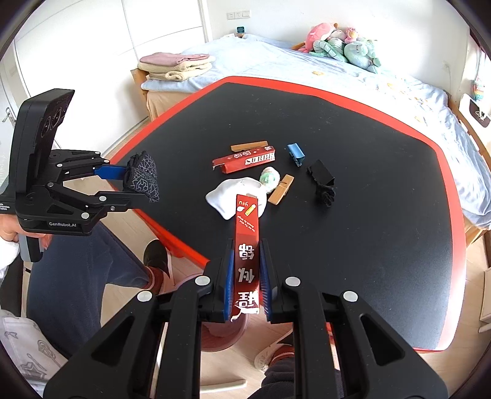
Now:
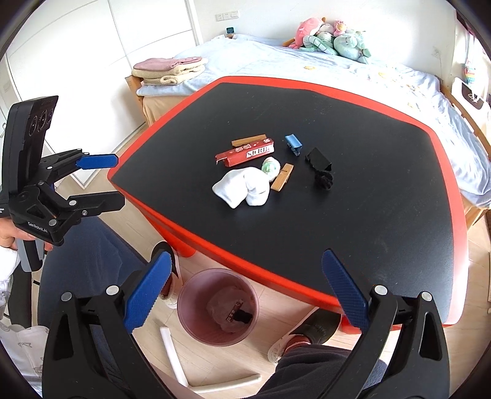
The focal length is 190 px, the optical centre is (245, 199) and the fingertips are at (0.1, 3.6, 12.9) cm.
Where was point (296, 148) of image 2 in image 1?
[299, 159]
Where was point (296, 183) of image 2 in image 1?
[296, 197]
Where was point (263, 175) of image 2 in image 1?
[261, 186]
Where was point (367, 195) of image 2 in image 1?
[368, 214]
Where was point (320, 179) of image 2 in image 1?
[321, 195]
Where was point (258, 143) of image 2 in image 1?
[258, 150]
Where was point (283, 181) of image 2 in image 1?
[282, 194]
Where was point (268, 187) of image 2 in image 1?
[265, 200]
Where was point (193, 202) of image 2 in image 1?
[186, 209]
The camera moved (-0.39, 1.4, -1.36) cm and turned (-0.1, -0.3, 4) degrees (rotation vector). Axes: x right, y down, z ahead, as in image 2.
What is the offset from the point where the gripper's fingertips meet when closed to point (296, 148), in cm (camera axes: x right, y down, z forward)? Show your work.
Match in image 1: (299, 159)
Lens distortion: small
Without the rotation = (299, 159) rotated by (0.1, 0.3, -4) degrees = (297, 155)
Disparity in y = 155 - 148 = 7 px, too small to triangulate
Depth: about 27.5 cm
Right of the camera: about 7.9 cm
Down from the camera: about -7.7 cm
Offset = (right, down, depth) - fingertips = (7.9, -7.7, 27.5) - (0.1, 3.6, 12.9) = (7.8, -11.3, 14.6) cm
Would closing now pinch that exact spot? no
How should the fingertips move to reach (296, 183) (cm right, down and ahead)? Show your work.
Match in image 1: (296, 197)
Lens distortion: small
Without the rotation = (296, 197) rotated by (0.1, 0.3, -4) degrees = (297, 193)
Disparity in y = 193 - 183 = 10 px
Pixels from centre = 193 - 199 = -6 px
Depth = (focal length * move down - pixels from centre * move ahead) / disparity = (190 * 1.4 - (-6) * (-1.36)) / 10 = (266 - 8.16) / 10 = 257.84 / 10 = 25.8 cm
Right of the camera: about 7.2 cm
Down from the camera: about -2.2 cm
Offset = (right, down, depth) - fingertips = (7.2, -2.2, 25.8) - (0.1, 3.6, 12.9) = (7.1, -5.8, 12.9) cm
Would closing now pinch that exact spot? no
